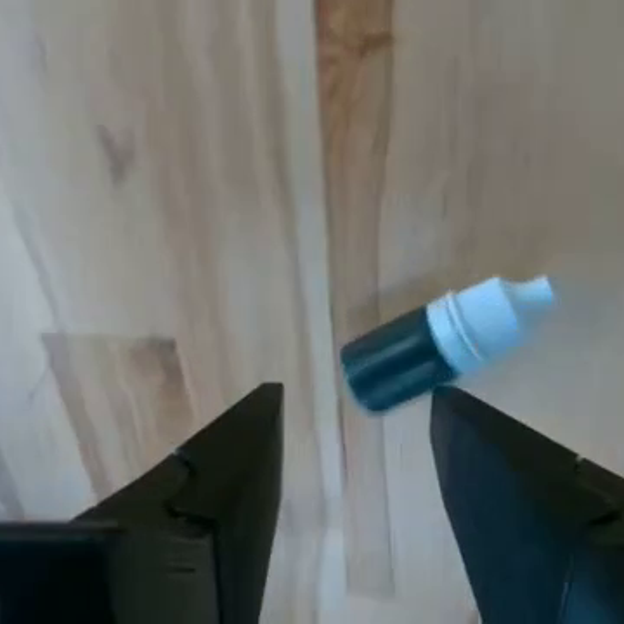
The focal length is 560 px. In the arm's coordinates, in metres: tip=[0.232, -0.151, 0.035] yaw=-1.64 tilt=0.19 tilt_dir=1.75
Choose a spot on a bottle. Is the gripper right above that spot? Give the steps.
Bottle: at (456, 335)
Where the gripper would land: (379, 357)
Offset right in the picture ≈ 0.018 m
Offset up in the picture ≈ 0.007 m
Picture right, in the arm's axes = (cos(yaw), sin(yaw)) = (cos(-1.64), sin(-1.64)) = (-0.069, -0.998)
Picture up, in the arm's axes = (-sin(yaw), cos(yaw)) = (0.998, -0.069)
Move = offset right × picture right + offset up × picture up = 0.018 × (-0.069, -0.998) + 0.007 × (0.998, -0.069) = (0.006, -0.018) m
Target = tip + move = (0.232, -0.151) + (0.006, -0.018) = (0.238, -0.169) m
Length of the move = √(0.006² + (-0.018)²) = 0.019 m
Lined up (within 0.02 m)? 0.019 < 0.02, so yes
